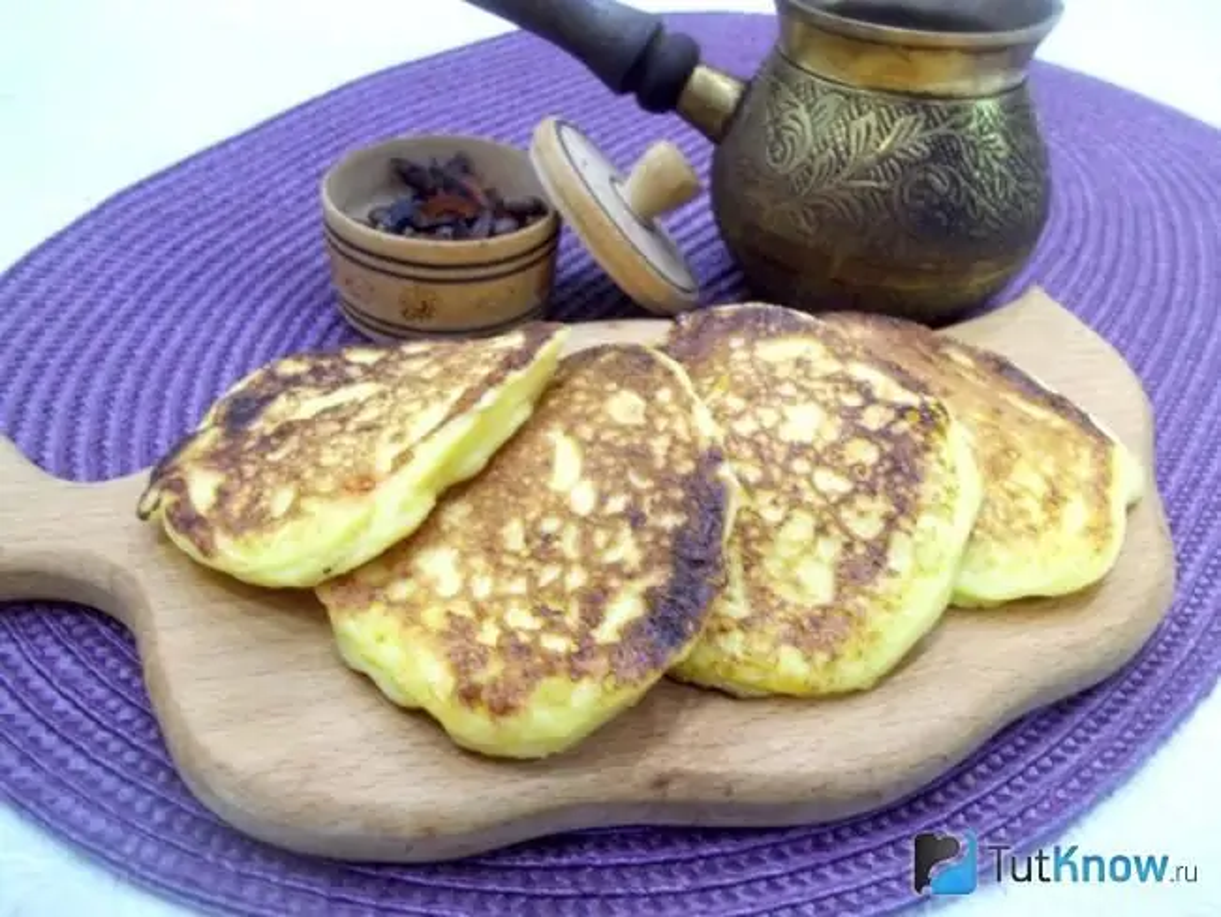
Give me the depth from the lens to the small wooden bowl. Estimated at 53.4 centimetres.
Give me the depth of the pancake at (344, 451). Estimated at 45.3 centimetres.
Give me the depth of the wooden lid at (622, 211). Estimated at 55.9 centimetres.
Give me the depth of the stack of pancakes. Estimated at 44.6 centimetres.
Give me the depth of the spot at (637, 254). Estimated at 54.4 centimetres.
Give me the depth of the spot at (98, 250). Estimated at 59.7 centimetres.
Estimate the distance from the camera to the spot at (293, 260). About 60.7 centimetres.
